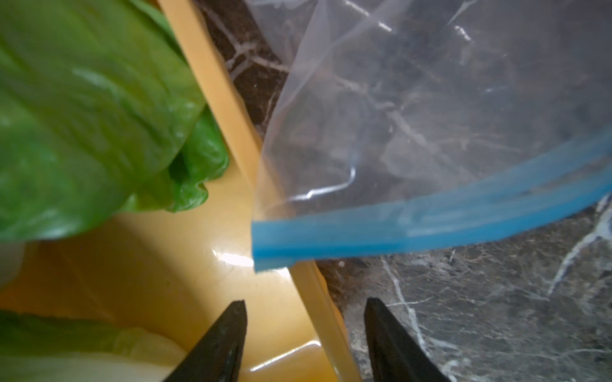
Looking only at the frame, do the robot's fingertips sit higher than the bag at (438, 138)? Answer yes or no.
No.
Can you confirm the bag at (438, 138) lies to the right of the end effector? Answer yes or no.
yes
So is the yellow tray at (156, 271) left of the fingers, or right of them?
Left, that's it.
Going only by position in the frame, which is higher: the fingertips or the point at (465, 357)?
In the frame, the fingertips appear higher than the point at (465, 357).
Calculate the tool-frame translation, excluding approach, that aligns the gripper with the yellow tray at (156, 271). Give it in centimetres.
Move 10.7 centimetres to the left and 2.9 centimetres down.
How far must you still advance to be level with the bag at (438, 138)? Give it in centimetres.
6.4 centimetres ahead.
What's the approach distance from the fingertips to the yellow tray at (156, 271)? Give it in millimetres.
48 millimetres.
